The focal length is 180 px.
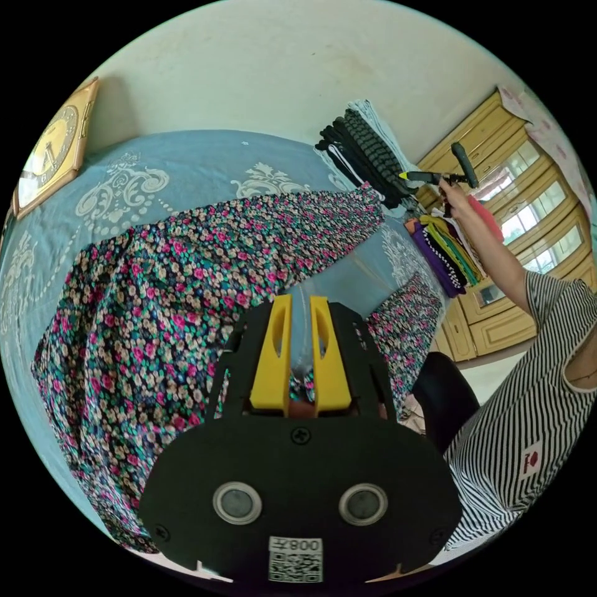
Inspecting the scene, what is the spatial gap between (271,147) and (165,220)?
0.520m

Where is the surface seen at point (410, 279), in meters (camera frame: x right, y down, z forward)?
(0.390, -0.068, 0.534)

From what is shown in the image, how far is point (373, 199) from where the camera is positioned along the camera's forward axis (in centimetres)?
55.2

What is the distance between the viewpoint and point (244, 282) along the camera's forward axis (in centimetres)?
27.5

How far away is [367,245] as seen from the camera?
48.6 centimetres

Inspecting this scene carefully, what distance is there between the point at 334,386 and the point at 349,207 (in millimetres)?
613

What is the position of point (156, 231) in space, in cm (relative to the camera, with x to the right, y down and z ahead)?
(-24.8, -11.8, 23.2)

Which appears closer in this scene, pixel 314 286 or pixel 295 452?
pixel 295 452

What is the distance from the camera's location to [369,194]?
54.9 cm

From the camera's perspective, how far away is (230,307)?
0.250 m

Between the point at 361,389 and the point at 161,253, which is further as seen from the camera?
the point at 161,253

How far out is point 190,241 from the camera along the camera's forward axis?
0.261m

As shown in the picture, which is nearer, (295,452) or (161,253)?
(295,452)

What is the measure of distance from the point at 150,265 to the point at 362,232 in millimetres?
541

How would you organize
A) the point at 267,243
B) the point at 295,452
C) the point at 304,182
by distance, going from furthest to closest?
the point at 304,182, the point at 267,243, the point at 295,452

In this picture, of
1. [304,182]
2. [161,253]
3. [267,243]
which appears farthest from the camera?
[304,182]

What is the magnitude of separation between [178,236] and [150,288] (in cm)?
10.6

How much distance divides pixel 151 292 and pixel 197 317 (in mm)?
84

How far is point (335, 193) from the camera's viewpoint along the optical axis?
1.788ft

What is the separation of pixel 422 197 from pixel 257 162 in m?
1.480

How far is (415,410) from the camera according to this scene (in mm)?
1016

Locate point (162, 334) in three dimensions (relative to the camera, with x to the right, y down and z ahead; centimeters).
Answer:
(-18.5, 4.8, 19.3)

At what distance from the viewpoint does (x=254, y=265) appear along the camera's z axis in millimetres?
295
